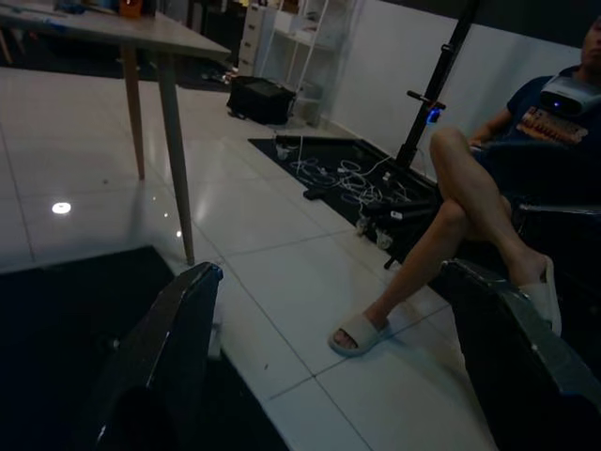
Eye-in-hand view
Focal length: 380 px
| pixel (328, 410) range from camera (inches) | 37.5 |
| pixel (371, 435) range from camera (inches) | 36.7 |
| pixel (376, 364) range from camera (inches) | 44.3 |
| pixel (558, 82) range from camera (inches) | 48.6 |
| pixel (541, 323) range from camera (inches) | 3.0 |
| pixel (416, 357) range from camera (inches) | 47.1 |
